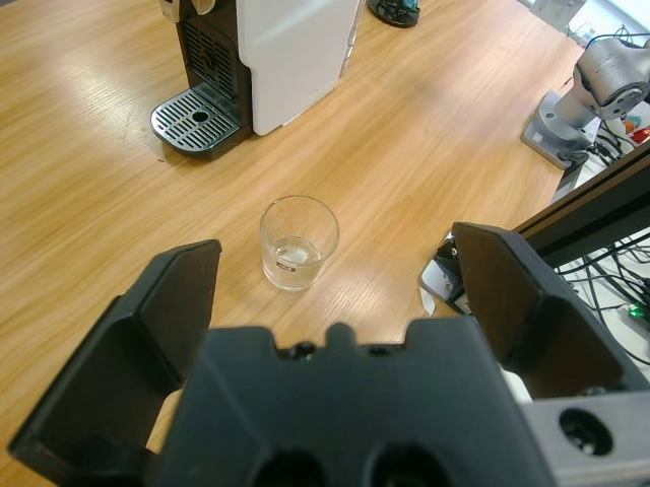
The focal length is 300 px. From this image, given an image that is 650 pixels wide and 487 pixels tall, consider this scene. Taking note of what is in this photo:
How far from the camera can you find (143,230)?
1.047 feet

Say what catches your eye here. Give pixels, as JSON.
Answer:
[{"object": "small clear glass", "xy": [298, 241]}]

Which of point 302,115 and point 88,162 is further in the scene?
point 302,115

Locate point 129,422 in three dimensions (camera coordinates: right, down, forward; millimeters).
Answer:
(-50, 39, 73)

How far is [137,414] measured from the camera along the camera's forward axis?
0.250 feet

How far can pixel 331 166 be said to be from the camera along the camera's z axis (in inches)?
16.17

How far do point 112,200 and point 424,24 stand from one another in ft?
2.157

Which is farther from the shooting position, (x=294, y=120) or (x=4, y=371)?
(x=294, y=120)

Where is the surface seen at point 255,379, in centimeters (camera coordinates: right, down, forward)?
(-1.3, 1.9, 5.0)

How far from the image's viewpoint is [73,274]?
287 mm

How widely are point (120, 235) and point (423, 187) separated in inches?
14.97

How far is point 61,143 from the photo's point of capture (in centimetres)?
33.4

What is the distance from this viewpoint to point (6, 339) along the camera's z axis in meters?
0.254

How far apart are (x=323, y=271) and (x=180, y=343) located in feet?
0.861

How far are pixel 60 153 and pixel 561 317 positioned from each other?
1.509ft

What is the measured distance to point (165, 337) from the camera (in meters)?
0.082

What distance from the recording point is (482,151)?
0.495m

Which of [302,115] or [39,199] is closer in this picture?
[39,199]
